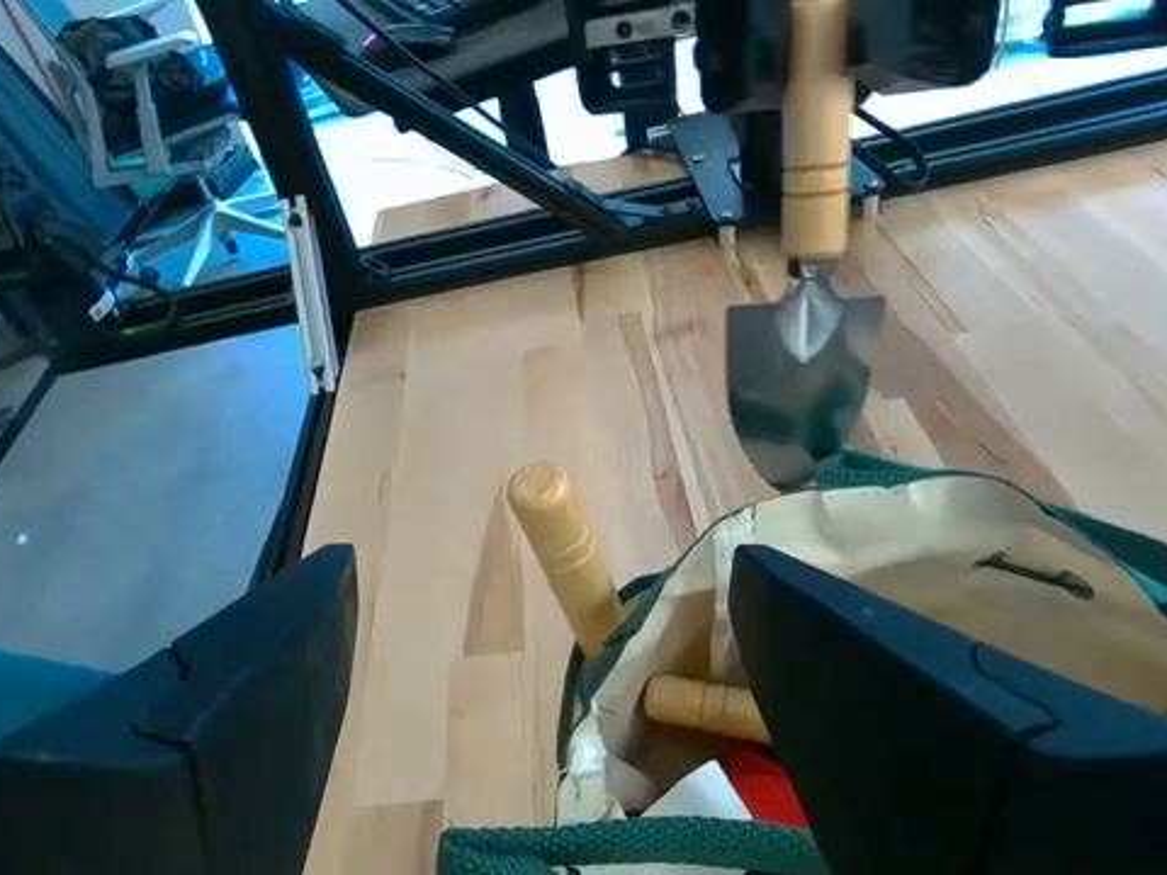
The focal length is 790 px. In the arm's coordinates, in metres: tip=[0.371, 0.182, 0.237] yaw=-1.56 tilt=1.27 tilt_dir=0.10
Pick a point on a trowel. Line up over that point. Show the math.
Trowel: at (808, 365)
Going straight down, the gripper lands: below the picture
Error right in the picture ≈ 0.069 m
Error up in the picture ≈ 0.128 m
Picture right, in the arm's axes = (cos(yaw), sin(yaw)) = (cos(-1.56), sin(-1.56)) = (0.011, -1.000)
Picture up, in the arm's axes = (-sin(yaw), cos(yaw)) = (1.000, 0.011)
Move = error right × picture right + error up × picture up = 0.069 × (0.011, -1.000) + 0.128 × (1.000, 0.011) = (0.129, -0.068) m
Target = tip + move = (0.371, 0.182) + (0.129, -0.068) = (0.500, 0.114) m
Distance to move = √(0.129² + (-0.068)²) = 0.146 m
Lined up before the move (within 0.02 m)? 0.146 ≥ 0.02, so no
